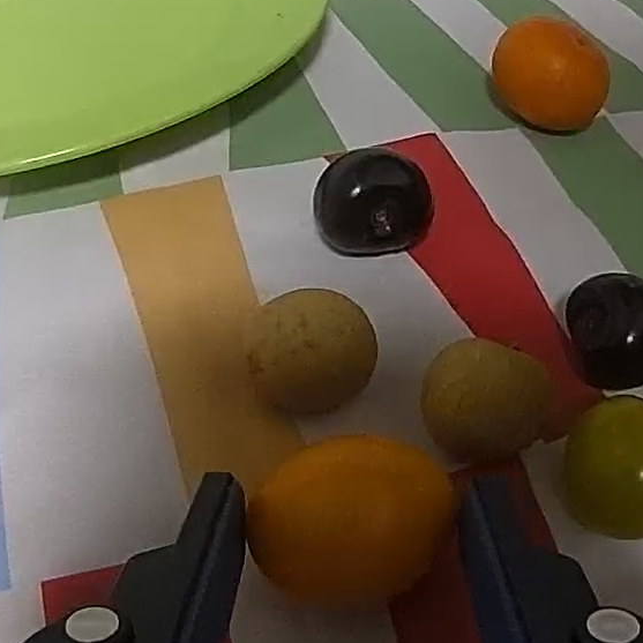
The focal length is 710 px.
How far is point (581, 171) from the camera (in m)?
0.215
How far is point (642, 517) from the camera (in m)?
0.124
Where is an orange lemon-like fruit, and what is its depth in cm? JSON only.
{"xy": [349, 520], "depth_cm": 11.1}
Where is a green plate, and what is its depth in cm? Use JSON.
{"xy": [65, 44], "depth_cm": 24.9}
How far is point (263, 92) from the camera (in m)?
0.235
